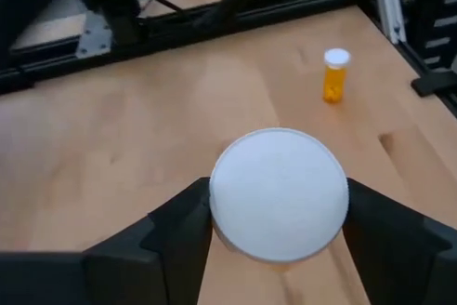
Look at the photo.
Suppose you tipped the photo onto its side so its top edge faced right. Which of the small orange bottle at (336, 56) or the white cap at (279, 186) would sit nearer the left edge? The white cap
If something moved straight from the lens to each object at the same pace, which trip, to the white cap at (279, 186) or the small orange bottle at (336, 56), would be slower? The small orange bottle
